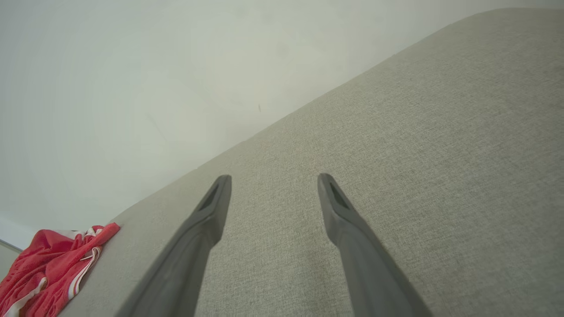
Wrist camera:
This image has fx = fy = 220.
**How far apart are the spot at pixel <44, 82> and the spot at pixel <373, 272> in real space, point to point? Report lengths in centimeters.**
about 84 cm

**As seen in the photo, which lies farther from the camera: the spot at pixel <123, 109> or the spot at pixel <55, 167>?**
the spot at pixel <55, 167>

**Give me the range from the camera to the spot at pixel <89, 267>. Report lengths in centimeters.**
about 39 cm

**How far apart are the spot at pixel <333, 105> and the spot at pixel <246, 294> in real space, point to point? Report lengths in centimeters.**
about 28 cm

**Which is closer to the camera if you compare the spot at pixel <44, 82> and the spot at pixel <246, 294>?**
the spot at pixel <246, 294>

**Could you estimate how far the spot at pixel <373, 272> is from the camera? Report lengths in centimeters.**
about 6 cm

**camera to the spot at pixel <333, 105> distance pls
Report lengths in centimeters.**
about 33 cm

**Straight-line distance, the spot at pixel <89, 267> to the spot at pixel <55, 167>? Report lengths in centimeters.**
about 52 cm

